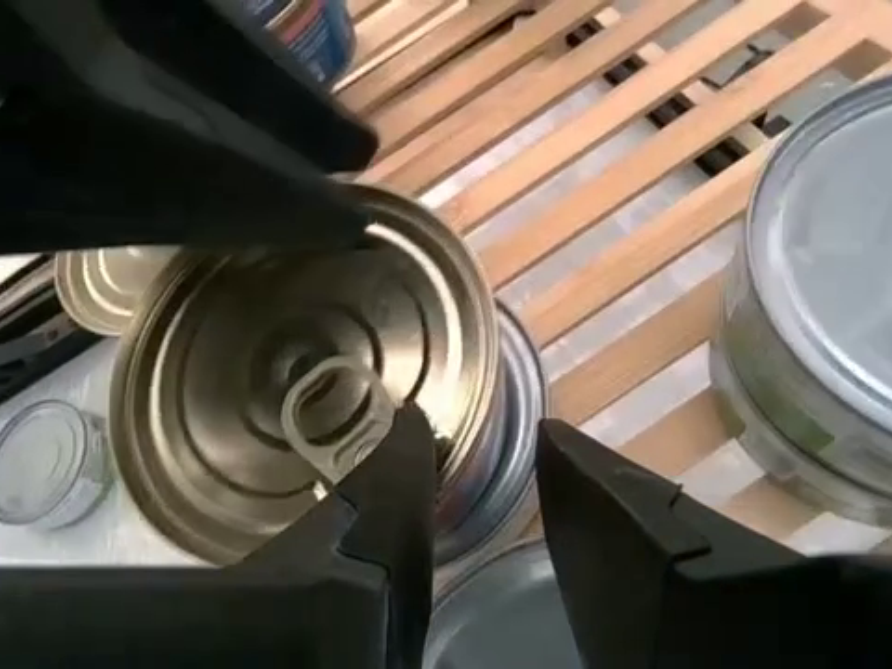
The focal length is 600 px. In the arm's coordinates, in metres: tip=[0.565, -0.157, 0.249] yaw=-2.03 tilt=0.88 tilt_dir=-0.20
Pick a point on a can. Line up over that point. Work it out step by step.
Can: pixel (47, 467)
Going straight down, the gripper lands at: (488, 438)
Offset right in the picture ~ -0.344 m
Offset up in the picture ~ 0.074 m (measured in the arm's xy plane; from this camera angle, the point appears below the landing spot)
Picture right, in the arm's axes = (cos(yaw), sin(yaw)) = (cos(-2.03), sin(-2.03)) = (-0.443, -0.896)
Picture up, in the arm's axes = (-sin(yaw), cos(yaw)) = (0.896, -0.443)
Move = offset right * picture right + offset up * picture up = -0.344 * (-0.443, -0.896) + 0.074 * (0.896, -0.443) = (0.219, 0.275) m
Target = tip + move = (0.565, -0.157) + (0.219, 0.275) = (0.784, 0.118) m
Length of the move = sqrt(0.219**2 + 0.275**2) = 0.352 m
Lined up before the move (within 0.02 m)? 0.352 >= 0.02, so no
